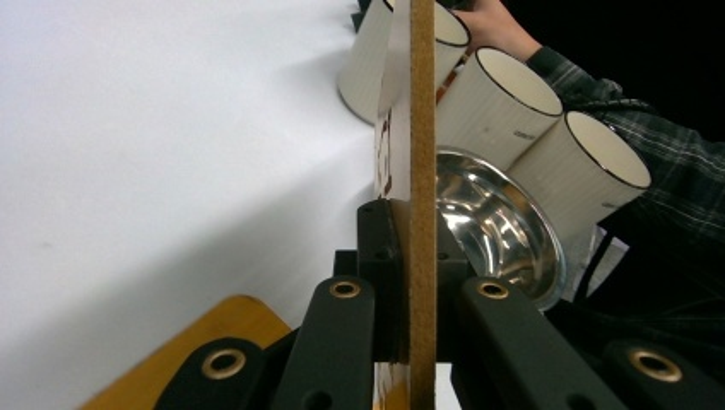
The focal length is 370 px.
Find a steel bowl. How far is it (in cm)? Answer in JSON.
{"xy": [496, 221], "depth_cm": 29.9}
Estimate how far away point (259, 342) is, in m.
0.184
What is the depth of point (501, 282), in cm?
7.5
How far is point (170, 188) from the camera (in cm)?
22.2
